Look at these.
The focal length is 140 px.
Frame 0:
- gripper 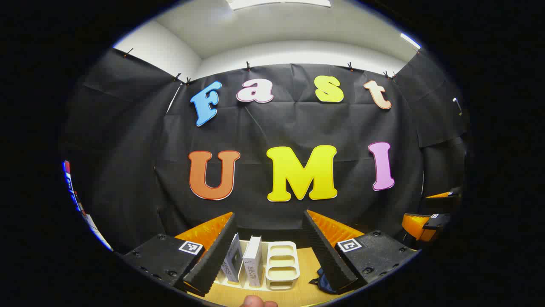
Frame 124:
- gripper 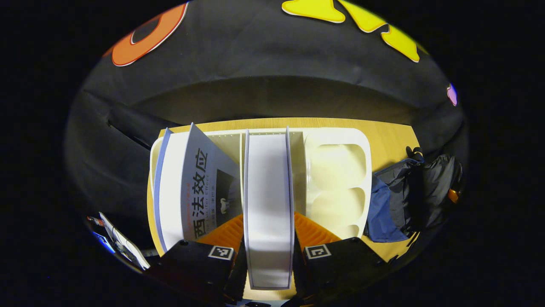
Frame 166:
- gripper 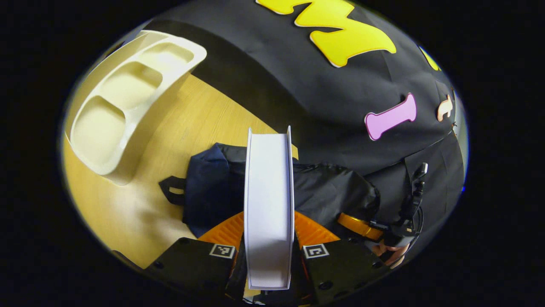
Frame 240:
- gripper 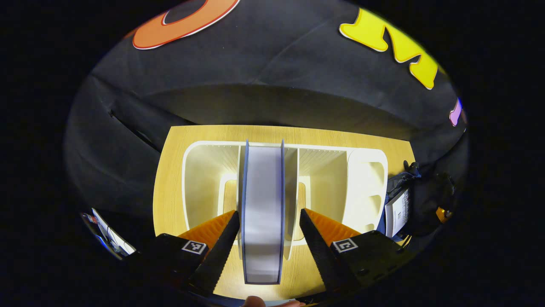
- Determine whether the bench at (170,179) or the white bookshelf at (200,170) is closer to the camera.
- The white bookshelf
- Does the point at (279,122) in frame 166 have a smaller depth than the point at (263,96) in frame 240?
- No
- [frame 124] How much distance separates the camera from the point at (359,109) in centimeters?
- 32.8 cm
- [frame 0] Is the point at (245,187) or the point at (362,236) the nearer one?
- The point at (362,236)
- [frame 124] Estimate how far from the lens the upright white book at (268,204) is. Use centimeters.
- 10.2 cm
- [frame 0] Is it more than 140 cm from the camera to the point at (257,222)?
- No
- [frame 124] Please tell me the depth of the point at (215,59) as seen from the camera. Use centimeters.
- 18.8 cm
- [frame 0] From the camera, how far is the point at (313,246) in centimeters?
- 9.2 cm
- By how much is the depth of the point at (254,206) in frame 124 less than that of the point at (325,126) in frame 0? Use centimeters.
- 54.1 cm
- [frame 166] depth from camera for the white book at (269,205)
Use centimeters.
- 10.0 cm
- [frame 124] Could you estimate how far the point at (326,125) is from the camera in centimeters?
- 37.6 cm
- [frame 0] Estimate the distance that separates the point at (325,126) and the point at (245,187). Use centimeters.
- 52.0 cm
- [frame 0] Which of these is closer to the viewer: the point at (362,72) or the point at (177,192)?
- The point at (177,192)
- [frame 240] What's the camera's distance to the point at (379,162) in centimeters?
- 17.9 cm
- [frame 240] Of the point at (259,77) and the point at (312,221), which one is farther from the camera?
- The point at (259,77)
